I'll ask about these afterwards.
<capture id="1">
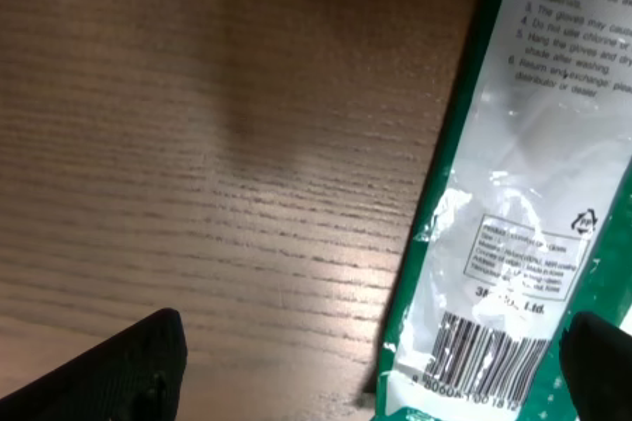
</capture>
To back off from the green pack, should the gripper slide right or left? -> left
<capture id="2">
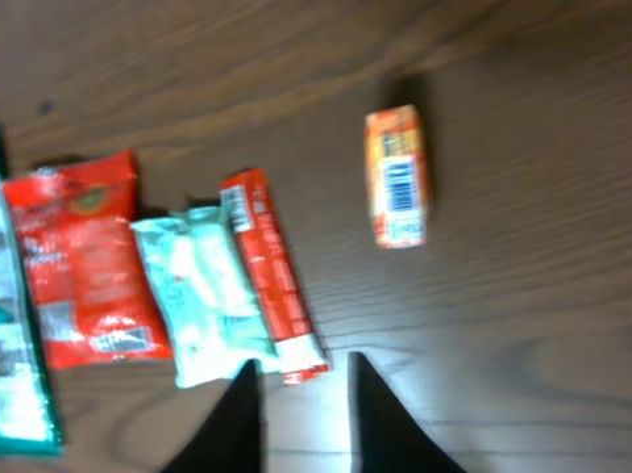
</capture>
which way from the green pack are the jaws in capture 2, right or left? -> right
